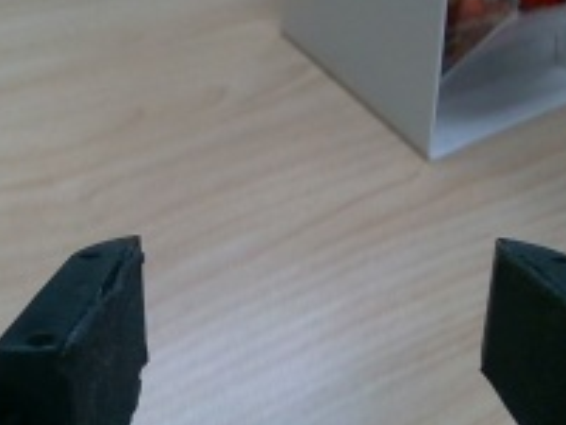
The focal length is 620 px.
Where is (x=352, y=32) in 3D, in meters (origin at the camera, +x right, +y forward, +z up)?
(0.032, 0.296, 0.084)

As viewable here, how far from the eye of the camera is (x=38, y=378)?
0.067 meters

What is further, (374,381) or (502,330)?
(374,381)

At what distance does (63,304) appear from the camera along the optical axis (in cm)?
7.8

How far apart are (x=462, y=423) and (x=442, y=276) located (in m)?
0.060

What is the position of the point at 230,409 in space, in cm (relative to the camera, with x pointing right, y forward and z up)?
(-1.7, 18.9, -6.2)

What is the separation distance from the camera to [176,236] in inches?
9.33

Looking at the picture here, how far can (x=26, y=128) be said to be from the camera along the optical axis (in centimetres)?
27.5

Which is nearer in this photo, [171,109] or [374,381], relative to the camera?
[374,381]

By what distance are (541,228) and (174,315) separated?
0.506 feet

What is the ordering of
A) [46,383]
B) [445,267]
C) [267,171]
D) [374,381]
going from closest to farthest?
[46,383] < [374,381] < [445,267] < [267,171]

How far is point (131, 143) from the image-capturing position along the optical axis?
274mm

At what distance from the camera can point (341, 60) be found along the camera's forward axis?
310 mm

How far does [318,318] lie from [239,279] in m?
0.033

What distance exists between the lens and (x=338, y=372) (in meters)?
0.202

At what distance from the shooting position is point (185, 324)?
0.688 ft

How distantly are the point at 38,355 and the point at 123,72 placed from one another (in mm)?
265

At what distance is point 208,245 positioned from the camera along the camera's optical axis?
23.5cm

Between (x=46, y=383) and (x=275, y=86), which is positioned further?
(x=275, y=86)

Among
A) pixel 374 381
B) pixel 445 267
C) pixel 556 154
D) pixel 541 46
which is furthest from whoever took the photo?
pixel 541 46

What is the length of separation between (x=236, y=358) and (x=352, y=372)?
0.127ft

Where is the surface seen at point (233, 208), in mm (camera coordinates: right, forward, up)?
(-21, 251, 1)

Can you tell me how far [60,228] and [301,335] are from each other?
10.2cm
